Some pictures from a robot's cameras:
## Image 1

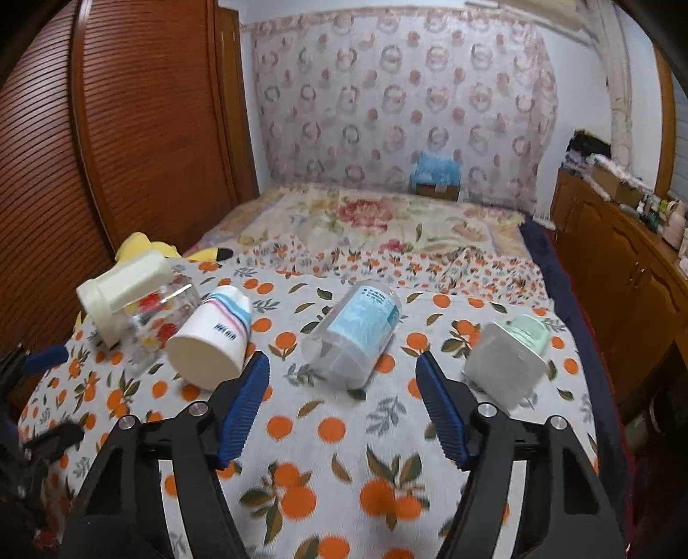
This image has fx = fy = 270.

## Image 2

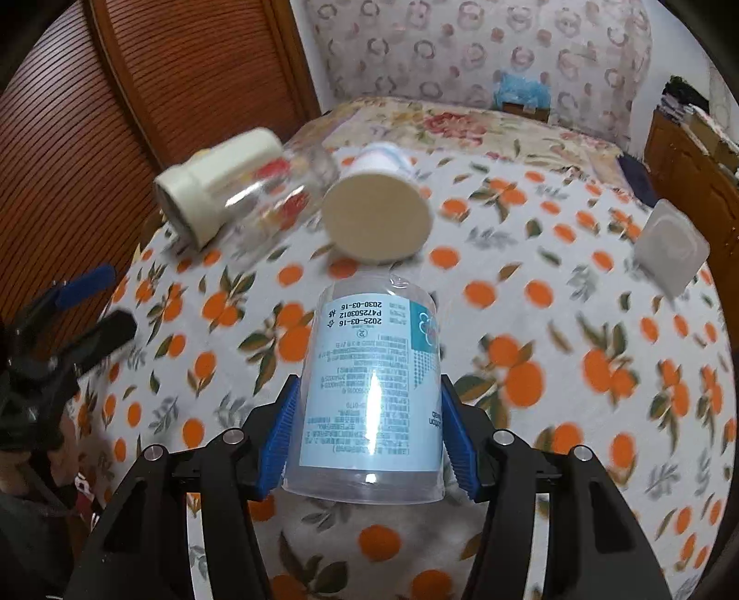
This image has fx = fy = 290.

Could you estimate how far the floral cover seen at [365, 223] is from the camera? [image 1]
About 1069 millimeters.
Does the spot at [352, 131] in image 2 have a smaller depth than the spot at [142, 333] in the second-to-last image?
Nope.
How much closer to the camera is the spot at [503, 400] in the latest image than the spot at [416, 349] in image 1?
105 millimeters.
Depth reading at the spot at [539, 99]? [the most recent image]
About 1154 millimeters.
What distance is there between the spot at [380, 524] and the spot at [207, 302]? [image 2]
About 208 millimeters.
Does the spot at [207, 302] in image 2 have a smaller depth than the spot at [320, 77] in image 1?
Yep.
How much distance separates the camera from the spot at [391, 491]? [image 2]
About 69 millimeters.
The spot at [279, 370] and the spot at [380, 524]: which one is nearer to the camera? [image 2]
The spot at [380, 524].
